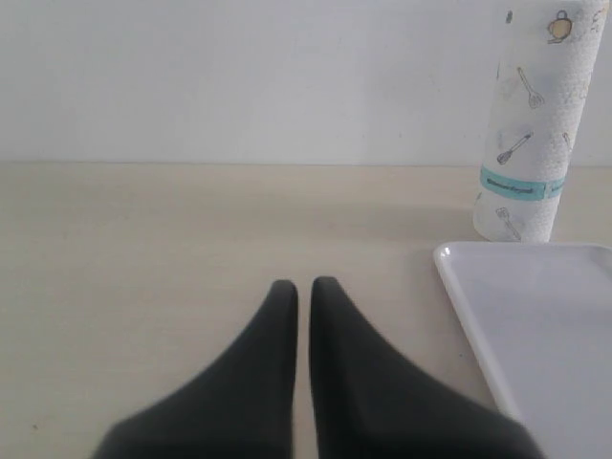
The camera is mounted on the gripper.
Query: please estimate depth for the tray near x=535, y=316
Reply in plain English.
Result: Somewhere near 40.8 centimeters.
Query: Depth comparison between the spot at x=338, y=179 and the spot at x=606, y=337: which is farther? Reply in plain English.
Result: Farther: the spot at x=338, y=179
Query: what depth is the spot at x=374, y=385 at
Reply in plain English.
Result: Depth: 6.9 centimeters.
